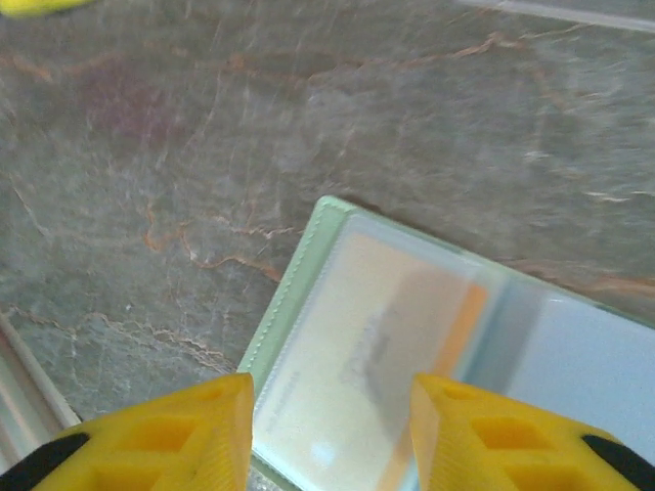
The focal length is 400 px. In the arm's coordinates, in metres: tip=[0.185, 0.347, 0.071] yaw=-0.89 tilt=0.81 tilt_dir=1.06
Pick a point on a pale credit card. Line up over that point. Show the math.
Pale credit card: at (358, 358)
Spot straight below the gripper: (385, 381)
Gap right in the image: about -0.009 m
Gap up in the image: about 0.008 m
Image right, in the arm's axes = (cos(yaw), sin(yaw)) = (cos(-0.89), sin(-0.89)) = (0.629, -0.777)
Image up, in the arm's axes = (-sin(yaw), cos(yaw)) = (0.777, 0.629)
Move = gap right * image right + gap up * image up = -0.009 * (0.629, -0.777) + 0.008 * (0.777, 0.629) = (0.001, 0.012) m
Goal = tip + move = (0.185, 0.347) + (0.001, 0.012) = (0.186, 0.359) m
Length of the move = sqrt(0.001^2 + 0.012^2) = 0.012 m
Already lined up (within 0.02 m)? 0.012 < 0.02, so yes
